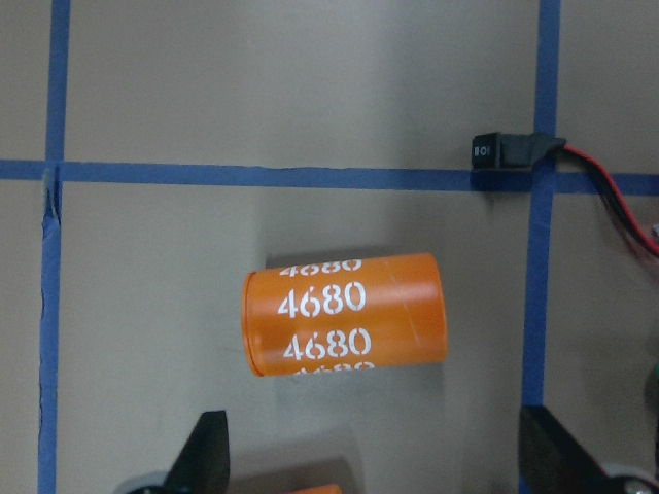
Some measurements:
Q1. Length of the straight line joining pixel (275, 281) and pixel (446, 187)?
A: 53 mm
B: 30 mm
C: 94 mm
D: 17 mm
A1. C

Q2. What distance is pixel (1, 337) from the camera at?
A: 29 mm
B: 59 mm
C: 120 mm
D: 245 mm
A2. D

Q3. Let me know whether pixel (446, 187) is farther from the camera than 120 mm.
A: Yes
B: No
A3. A

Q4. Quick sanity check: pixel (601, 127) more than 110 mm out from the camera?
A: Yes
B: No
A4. A

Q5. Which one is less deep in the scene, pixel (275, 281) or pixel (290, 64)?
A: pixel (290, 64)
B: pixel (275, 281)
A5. B

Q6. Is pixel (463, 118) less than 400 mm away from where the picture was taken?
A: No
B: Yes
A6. B

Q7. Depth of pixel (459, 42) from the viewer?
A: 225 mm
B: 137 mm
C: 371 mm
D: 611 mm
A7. A

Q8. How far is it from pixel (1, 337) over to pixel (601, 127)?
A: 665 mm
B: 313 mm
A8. B

